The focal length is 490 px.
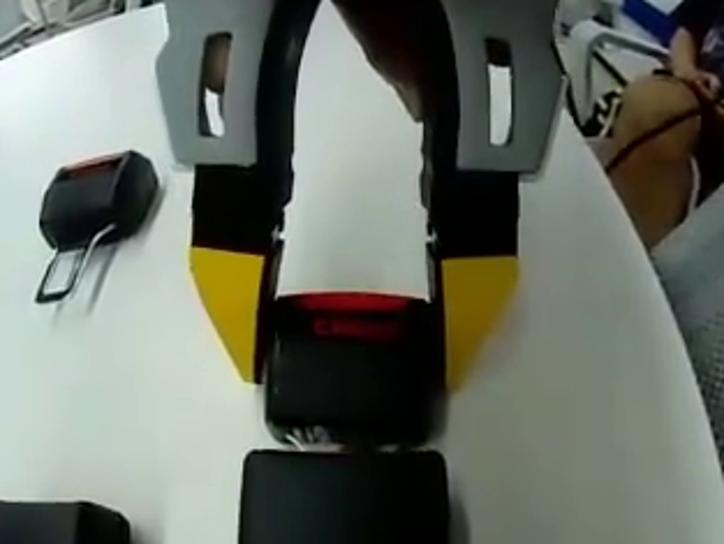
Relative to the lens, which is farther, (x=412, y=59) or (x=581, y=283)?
(x=581, y=283)

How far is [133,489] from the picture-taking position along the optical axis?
0.458 ft

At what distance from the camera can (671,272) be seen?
202 millimetres

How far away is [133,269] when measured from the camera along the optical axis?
20.4 centimetres

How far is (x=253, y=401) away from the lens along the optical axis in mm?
162

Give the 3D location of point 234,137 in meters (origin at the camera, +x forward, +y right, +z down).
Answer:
(0.125, -0.033, -0.037)

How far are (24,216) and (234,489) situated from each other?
0.707 ft

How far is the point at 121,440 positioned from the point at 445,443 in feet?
0.373

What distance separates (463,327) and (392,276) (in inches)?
2.33

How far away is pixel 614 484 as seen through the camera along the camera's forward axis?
0.463ft

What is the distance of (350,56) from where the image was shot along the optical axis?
1.118 feet

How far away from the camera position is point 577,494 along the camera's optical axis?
139 millimetres

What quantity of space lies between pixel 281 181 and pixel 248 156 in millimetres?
14

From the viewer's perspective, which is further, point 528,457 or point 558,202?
point 558,202

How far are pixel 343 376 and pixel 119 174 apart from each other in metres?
0.154

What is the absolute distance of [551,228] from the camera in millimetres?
220

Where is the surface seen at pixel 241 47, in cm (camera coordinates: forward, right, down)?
(11.5, -2.9, -6.0)

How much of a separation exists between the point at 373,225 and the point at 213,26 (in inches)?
4.75

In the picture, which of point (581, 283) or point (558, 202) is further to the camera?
point (558, 202)

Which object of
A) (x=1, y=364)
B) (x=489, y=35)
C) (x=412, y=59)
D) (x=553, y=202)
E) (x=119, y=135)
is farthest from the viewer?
(x=119, y=135)

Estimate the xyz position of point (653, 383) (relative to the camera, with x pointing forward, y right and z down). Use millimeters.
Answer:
(168, 117, 36)

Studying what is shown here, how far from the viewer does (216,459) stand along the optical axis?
0.483 ft

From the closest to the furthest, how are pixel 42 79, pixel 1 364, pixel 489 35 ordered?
pixel 489 35 < pixel 1 364 < pixel 42 79
